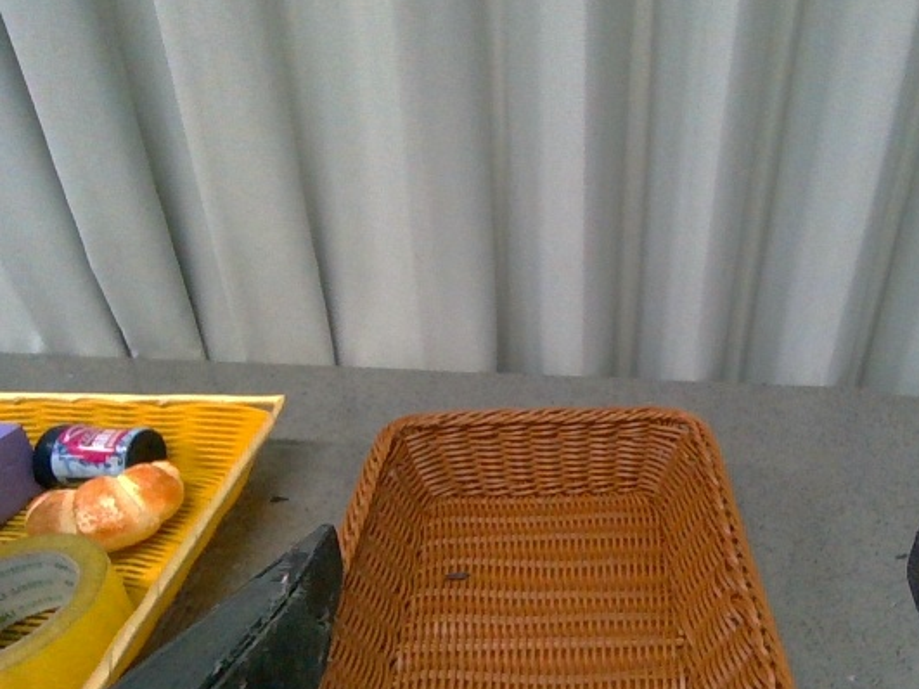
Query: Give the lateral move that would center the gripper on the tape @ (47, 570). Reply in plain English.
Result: The TCP must translate sideways to align with the tape @ (47, 570), by 0.307 m left.
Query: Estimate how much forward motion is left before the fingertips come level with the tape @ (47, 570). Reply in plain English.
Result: The forward distance from the fingertips along the gripper's pointing direction to the tape @ (47, 570) is 0.216 m.
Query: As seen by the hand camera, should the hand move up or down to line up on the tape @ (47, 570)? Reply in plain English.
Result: For the jaws to point directly at the tape @ (47, 570), the camera frame direction is down.
